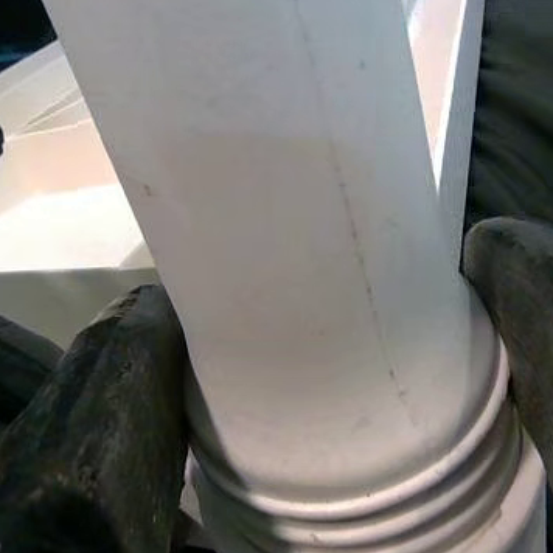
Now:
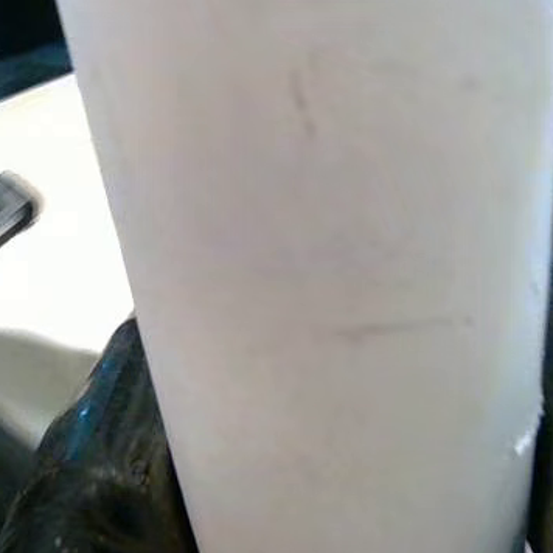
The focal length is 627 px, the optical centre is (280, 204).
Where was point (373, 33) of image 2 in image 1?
out of view
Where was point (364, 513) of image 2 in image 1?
[321, 215]
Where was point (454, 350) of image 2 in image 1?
[363, 50]
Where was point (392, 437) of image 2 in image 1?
[328, 137]
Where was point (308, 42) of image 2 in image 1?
out of view
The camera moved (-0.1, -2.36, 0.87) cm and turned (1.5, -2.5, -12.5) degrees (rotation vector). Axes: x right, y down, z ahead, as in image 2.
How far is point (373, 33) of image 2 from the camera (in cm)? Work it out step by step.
Match in image 1: out of view, so can't triangulate
Depth ≈ 4.8 cm
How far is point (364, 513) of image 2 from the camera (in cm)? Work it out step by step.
Match in image 1: (321, 215)
Lens distortion: small
Without the rotation = (321, 215) rotated by (-1.5, 2.5, 12.5) degrees = (343, 243)
Shift in y = 243 - 513 = -270 px
Pixels from centre = 243 - 204 = 39 px
Depth = (focal length · move down - pixels from centre · move ahead) / shift = (627 · (-2.36) - 39 · 0.87) / (-270) = (-1479.72 - 33.93) / (-270) = -1513.65 / (-270) = 5.6 cm
